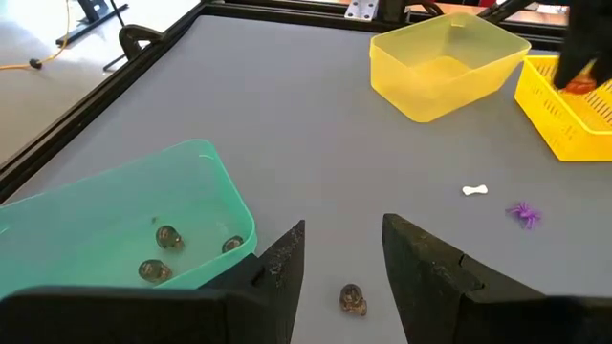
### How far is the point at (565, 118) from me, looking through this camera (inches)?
~13 in

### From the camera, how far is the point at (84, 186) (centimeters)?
~26 cm

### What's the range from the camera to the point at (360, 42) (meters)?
~0.53 m

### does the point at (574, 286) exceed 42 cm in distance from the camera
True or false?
False

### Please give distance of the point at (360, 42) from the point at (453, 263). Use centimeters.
~53 cm

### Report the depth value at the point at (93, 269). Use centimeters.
~27 cm

